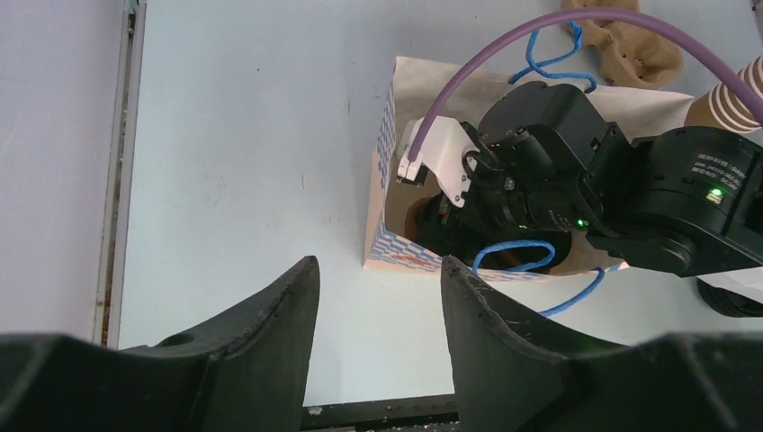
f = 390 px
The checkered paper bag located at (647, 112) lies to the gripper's right.
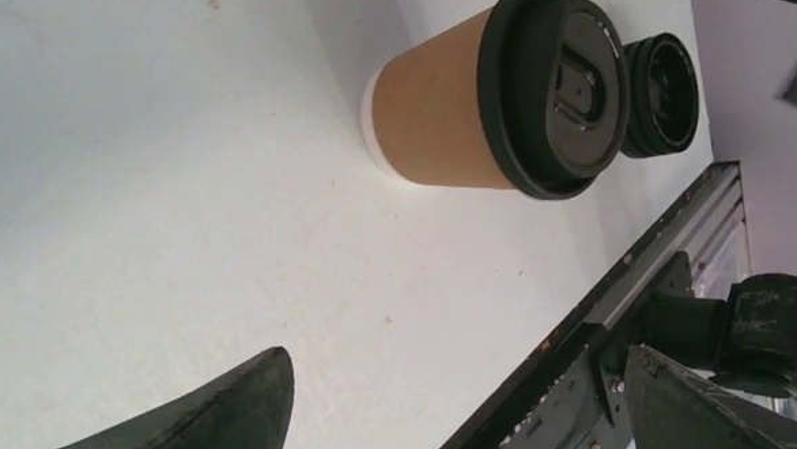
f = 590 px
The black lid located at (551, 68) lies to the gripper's right.
